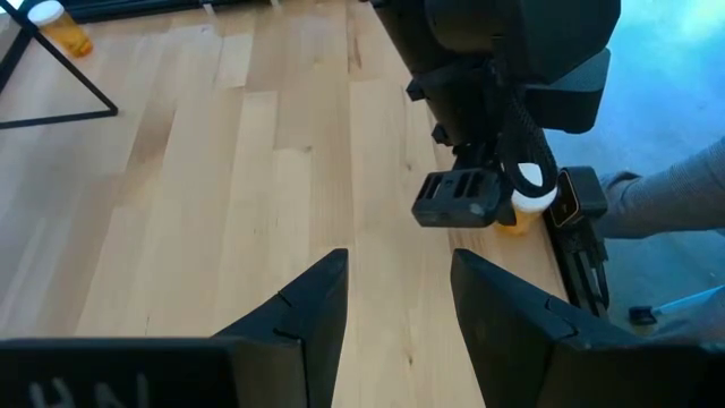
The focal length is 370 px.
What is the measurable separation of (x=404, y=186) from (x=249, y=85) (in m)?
0.266

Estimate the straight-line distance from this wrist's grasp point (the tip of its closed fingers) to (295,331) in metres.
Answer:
0.052

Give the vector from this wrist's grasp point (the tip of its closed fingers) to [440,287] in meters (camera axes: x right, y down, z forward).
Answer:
(0.060, 0.056, 0.236)

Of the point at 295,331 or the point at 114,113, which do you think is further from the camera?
the point at 114,113

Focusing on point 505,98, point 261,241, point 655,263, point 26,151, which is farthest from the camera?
point 655,263

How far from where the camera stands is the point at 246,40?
1.792ft

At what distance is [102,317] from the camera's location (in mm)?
365

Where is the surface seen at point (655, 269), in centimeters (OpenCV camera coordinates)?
(93.3, 19.9, 116.8)

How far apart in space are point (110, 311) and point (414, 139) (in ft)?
1.216

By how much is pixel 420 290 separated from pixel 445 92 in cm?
18.8

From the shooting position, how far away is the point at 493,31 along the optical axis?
0.517 ft

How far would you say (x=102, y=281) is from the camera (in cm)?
38.3

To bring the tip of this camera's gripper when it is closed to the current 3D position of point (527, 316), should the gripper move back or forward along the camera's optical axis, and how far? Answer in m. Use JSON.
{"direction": "back", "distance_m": 0.043}

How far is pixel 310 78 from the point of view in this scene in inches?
19.42

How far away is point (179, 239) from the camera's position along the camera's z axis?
39.8 centimetres

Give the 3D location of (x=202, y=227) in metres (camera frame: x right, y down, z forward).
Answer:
(-0.180, 0.022, 0.402)

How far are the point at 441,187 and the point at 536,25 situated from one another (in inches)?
4.51

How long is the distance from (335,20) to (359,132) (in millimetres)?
219

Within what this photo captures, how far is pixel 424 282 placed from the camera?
0.349m

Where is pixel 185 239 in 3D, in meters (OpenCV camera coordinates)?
(-0.197, 0.035, 0.397)

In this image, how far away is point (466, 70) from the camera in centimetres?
22.5

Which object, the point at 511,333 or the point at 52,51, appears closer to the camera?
the point at 511,333

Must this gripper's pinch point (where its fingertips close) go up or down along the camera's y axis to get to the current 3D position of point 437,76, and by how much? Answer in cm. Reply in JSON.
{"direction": "up", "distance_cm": 10.2}

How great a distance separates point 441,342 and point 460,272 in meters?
0.252

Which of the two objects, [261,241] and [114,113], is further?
[114,113]

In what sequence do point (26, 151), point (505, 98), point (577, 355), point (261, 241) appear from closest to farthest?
point (577, 355), point (505, 98), point (261, 241), point (26, 151)

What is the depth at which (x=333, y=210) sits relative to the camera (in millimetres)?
396
